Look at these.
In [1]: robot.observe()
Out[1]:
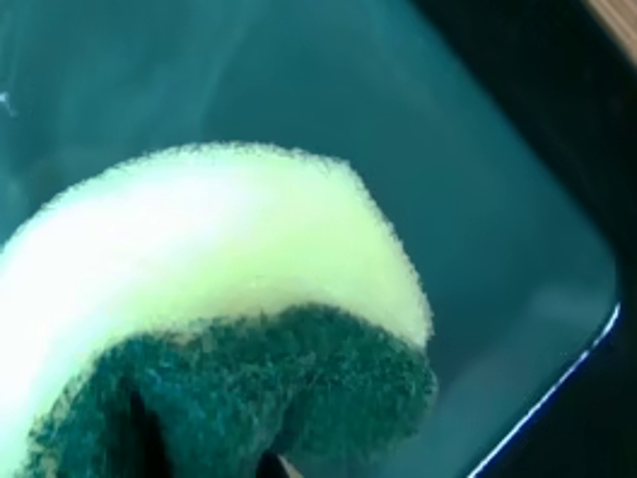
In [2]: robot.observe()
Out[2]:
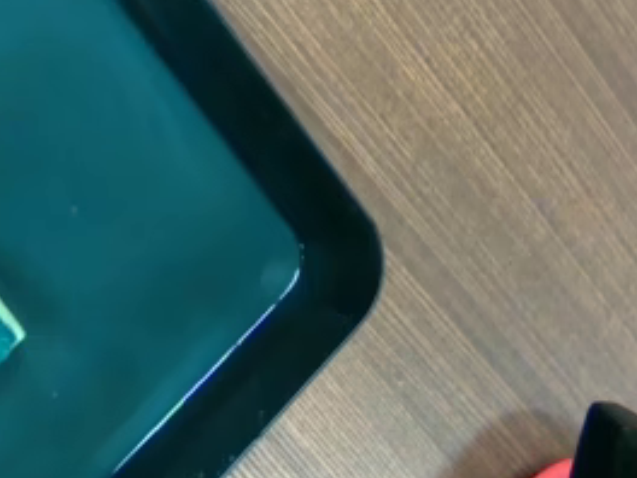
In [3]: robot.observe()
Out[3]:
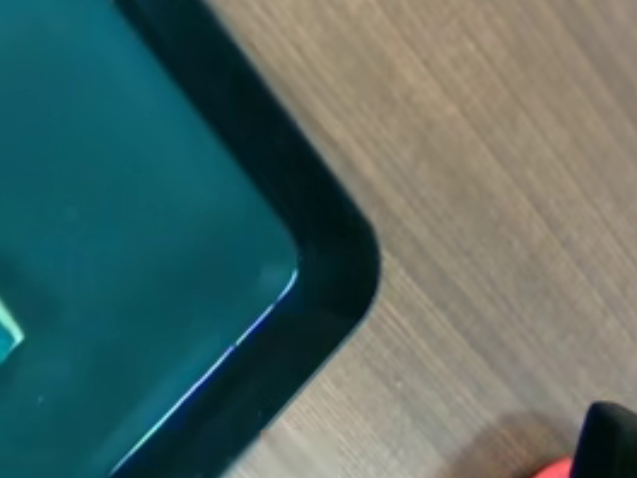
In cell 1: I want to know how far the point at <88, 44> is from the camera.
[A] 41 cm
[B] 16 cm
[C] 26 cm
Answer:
[B]
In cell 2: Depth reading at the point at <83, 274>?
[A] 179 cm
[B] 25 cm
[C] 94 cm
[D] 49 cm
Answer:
[B]
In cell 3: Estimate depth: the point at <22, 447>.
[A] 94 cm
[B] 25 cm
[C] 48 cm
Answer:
[B]
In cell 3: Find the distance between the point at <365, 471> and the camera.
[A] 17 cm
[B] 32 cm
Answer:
[B]
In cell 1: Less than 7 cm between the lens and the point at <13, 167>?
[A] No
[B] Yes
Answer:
[A]
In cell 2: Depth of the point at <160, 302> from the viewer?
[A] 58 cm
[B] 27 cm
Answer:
[B]
